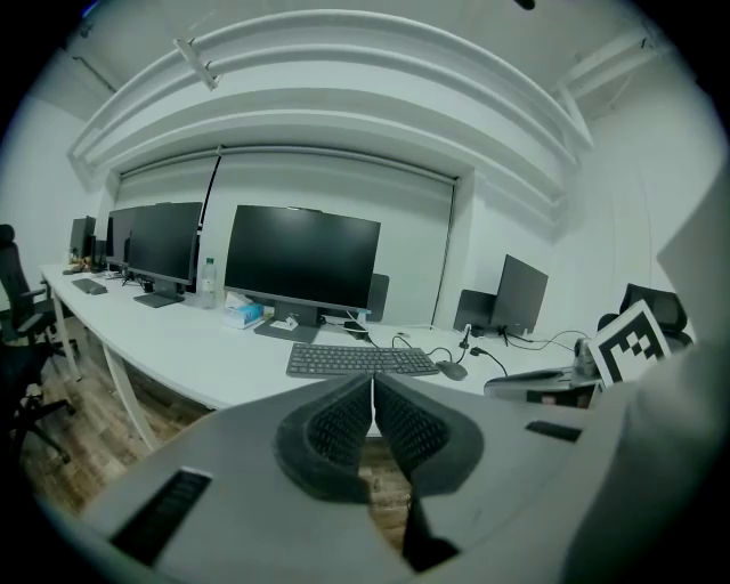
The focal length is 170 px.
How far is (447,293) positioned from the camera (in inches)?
41.15

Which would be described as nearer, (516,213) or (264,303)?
(264,303)

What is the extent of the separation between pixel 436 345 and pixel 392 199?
890 millimetres

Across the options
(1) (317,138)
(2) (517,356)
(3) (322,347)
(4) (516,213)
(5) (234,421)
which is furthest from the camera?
(4) (516,213)

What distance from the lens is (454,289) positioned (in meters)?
0.984

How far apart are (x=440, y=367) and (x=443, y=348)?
179 mm

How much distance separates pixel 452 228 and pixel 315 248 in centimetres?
94.3

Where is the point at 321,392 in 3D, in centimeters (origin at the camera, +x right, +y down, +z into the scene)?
(-2.3, 5.1, 7.7)

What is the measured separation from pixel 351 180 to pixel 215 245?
101.3 cm

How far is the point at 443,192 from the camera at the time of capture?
1.041 metres

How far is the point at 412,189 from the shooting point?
3.341 feet

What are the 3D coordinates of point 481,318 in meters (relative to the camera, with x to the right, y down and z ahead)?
(0.666, 0.164, 0.894)

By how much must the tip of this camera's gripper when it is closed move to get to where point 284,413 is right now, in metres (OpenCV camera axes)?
(-0.042, -0.004, -0.053)

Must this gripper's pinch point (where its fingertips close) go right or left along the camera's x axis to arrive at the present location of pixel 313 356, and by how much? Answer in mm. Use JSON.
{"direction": "left", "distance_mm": 150}

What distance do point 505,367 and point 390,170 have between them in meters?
1.235

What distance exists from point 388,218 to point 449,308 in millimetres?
680

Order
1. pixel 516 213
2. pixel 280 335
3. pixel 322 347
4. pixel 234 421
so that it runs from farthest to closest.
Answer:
pixel 516 213, pixel 280 335, pixel 322 347, pixel 234 421

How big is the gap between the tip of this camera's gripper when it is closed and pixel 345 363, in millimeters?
346

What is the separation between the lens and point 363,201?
0.999 m

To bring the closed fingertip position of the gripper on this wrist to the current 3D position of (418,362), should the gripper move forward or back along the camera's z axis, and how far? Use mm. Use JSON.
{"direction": "forward", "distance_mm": 373}

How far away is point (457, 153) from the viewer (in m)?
0.820

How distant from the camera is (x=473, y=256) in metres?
0.908

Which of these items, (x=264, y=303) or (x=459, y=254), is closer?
(x=264, y=303)

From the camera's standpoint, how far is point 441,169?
3.150ft

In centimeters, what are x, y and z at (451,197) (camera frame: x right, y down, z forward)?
(58.1, -65.2, 105.2)

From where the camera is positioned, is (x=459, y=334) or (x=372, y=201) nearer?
(x=459, y=334)

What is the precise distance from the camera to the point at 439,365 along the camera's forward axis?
0.491 m
